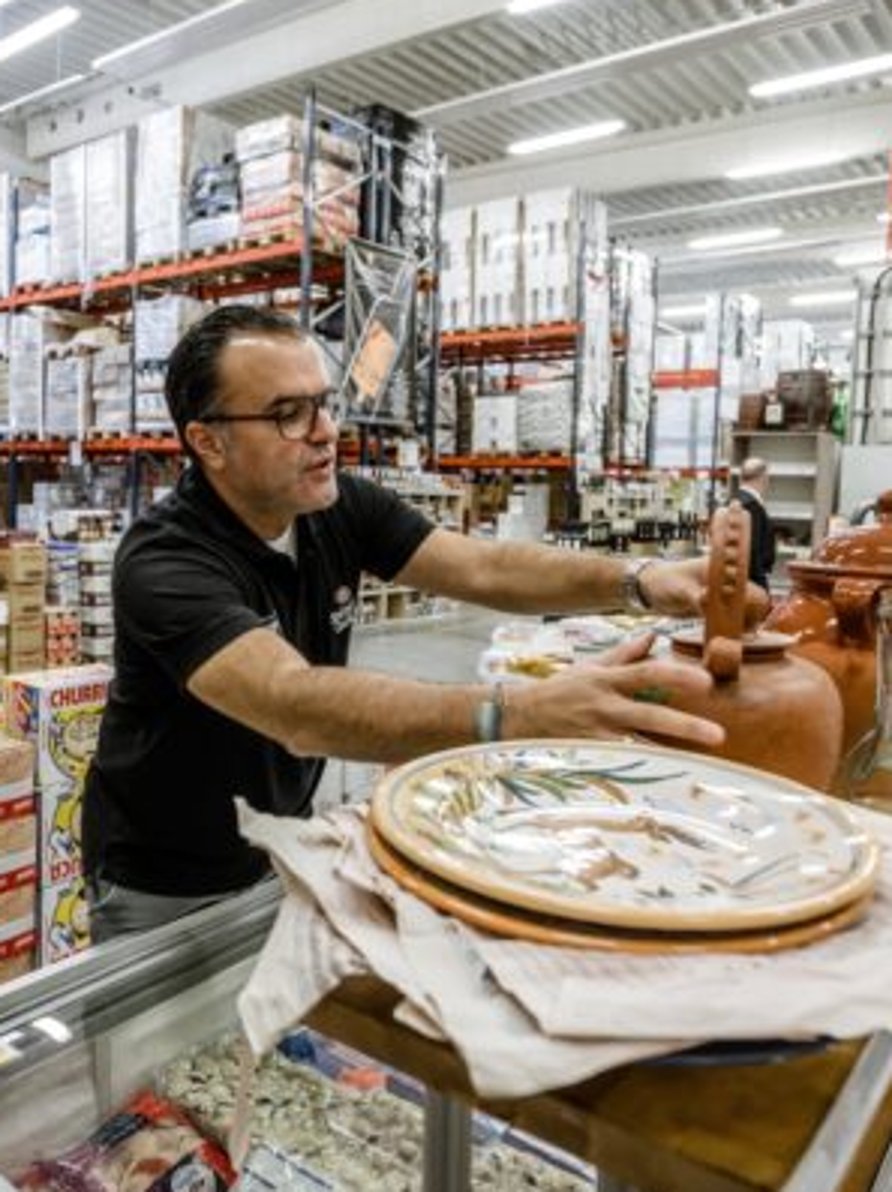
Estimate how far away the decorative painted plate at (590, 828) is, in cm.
62.0
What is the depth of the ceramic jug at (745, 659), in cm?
81.7
